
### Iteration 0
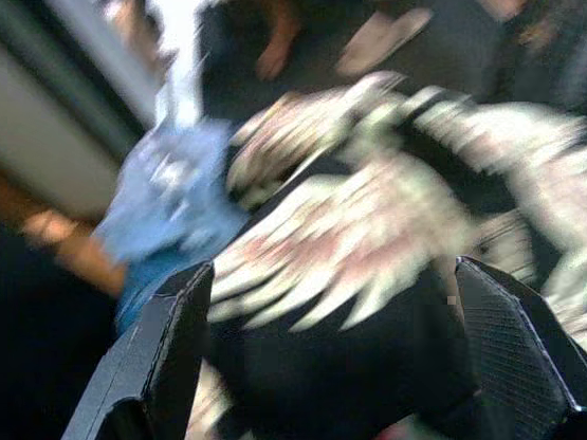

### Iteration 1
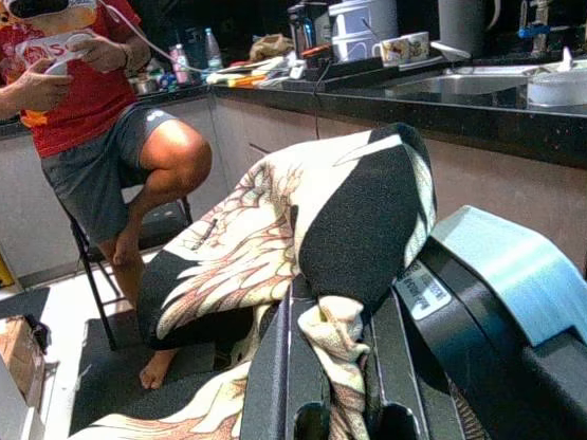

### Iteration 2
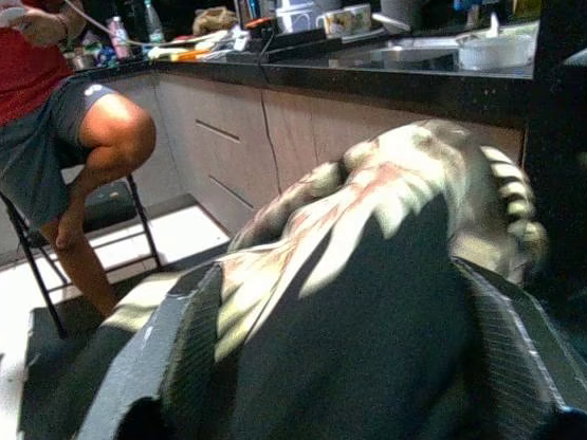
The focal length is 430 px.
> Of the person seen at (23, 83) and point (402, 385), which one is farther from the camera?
The person seen at (23, 83)
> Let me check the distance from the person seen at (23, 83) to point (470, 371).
~1224 mm
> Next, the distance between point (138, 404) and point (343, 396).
~37 mm
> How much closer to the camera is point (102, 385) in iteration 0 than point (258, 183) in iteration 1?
84 mm
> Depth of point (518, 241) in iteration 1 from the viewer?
~88 mm
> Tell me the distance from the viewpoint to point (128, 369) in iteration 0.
~72 mm
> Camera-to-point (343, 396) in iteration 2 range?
~82 mm
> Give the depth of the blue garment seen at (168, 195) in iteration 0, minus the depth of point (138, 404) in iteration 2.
242 mm
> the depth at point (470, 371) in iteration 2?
~92 mm
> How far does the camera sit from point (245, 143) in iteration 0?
~222 mm
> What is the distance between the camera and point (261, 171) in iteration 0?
~209 mm
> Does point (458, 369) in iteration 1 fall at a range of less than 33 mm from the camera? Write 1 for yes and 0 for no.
0
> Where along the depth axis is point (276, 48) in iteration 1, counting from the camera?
~1922 mm
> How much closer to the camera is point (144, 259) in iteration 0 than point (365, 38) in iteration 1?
1072 mm
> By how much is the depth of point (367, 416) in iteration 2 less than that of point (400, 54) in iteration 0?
981 mm
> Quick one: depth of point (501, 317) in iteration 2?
~83 mm
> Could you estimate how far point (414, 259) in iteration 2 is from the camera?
~96 mm
